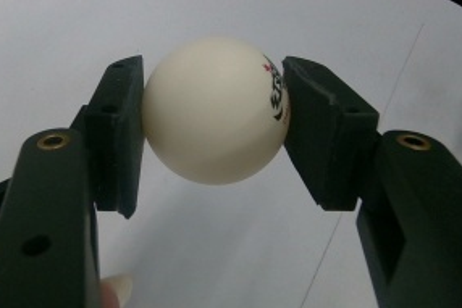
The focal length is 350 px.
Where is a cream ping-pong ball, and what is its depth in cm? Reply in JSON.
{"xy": [215, 112], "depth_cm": 8.7}
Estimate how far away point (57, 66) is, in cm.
19.3
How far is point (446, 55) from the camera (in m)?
0.28
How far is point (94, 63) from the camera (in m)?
0.20
